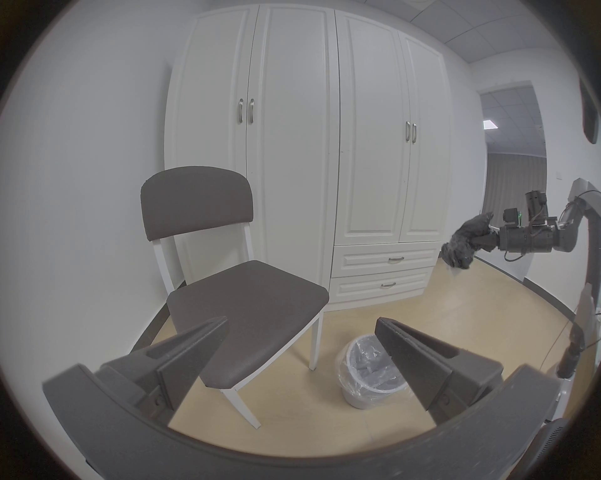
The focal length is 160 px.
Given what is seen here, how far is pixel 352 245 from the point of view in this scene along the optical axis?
0.810 metres

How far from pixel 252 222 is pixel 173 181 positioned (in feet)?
1.219

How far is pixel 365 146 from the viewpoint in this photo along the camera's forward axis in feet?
2.136

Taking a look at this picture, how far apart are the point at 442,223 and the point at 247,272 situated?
1.171 m

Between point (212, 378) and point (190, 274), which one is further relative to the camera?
point (190, 274)

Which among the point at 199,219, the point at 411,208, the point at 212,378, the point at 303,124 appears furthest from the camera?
the point at 411,208

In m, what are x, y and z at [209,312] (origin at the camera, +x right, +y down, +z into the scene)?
(-0.227, 0.180, 0.354)

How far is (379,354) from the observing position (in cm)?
46.9

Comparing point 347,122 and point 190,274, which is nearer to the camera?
point 347,122

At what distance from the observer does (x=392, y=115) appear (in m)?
0.605

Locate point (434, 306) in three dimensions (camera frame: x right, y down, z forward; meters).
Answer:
(0.960, 0.472, 0.909)

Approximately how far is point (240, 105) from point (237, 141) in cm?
16.0

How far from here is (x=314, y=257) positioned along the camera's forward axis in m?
0.806

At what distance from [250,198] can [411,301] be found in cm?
123.4

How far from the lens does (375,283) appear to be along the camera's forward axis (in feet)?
3.023

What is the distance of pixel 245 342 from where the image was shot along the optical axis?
284 millimetres

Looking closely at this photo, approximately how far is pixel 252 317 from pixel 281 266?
45.5 centimetres

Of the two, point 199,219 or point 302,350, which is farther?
point 302,350

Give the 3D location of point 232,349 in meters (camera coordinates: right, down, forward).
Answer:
(-0.133, 0.212, 0.264)

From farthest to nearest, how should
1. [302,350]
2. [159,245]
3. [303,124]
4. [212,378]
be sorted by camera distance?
[302,350] > [303,124] > [159,245] > [212,378]

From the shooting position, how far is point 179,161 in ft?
1.872

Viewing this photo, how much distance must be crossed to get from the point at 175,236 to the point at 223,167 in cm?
40.8

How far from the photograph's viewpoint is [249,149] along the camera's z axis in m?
0.603
